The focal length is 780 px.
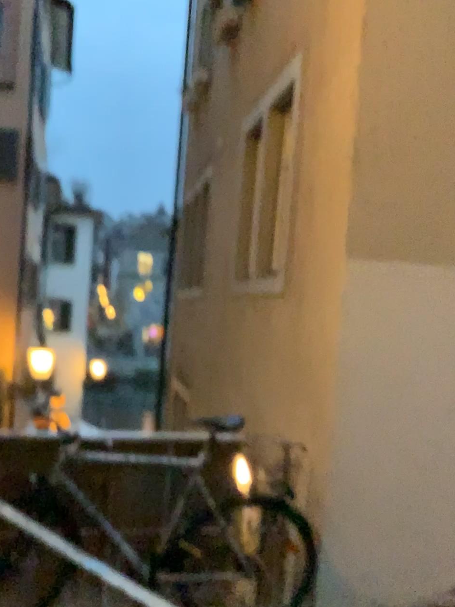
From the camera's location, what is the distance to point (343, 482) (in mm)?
3823

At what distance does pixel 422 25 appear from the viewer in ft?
12.8

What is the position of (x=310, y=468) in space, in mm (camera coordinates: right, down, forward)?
(431, 851, 4010)

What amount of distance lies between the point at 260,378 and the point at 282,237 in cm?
89

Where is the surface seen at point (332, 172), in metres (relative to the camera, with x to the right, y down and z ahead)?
(0.54, -0.68, 4.10)

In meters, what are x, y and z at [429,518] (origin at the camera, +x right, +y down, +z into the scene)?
(1.00, 1.07, 3.88)

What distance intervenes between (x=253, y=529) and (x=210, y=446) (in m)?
0.45

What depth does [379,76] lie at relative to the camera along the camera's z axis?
387 cm

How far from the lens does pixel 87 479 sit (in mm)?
3651

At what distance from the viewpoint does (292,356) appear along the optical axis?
4.59 m

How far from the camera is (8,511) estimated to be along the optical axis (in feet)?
7.71

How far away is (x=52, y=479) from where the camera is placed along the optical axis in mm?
3518

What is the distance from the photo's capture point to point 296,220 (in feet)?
15.7

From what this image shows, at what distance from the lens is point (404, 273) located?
12.7 feet

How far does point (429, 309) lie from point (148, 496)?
65.3 inches
